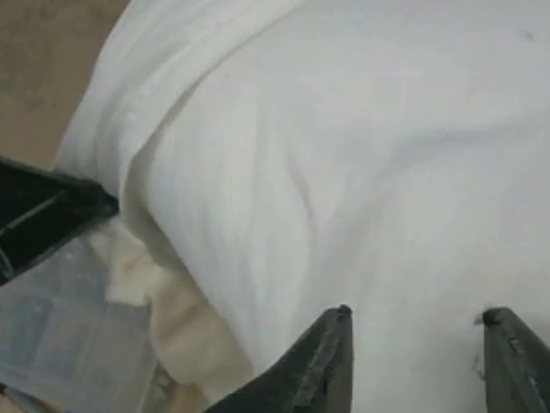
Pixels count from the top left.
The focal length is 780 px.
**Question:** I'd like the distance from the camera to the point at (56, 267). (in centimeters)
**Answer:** I'd say 61.9 centimeters.

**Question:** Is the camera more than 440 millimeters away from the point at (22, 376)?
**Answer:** yep

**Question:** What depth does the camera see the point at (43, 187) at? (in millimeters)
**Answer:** Depth: 426 millimeters.

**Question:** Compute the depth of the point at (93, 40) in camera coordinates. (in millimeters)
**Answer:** Approximately 735 millimeters.

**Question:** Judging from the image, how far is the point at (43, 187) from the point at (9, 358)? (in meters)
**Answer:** I'd say 0.240 meters.

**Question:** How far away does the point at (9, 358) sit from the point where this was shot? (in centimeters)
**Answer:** Depth: 61.9 centimeters.

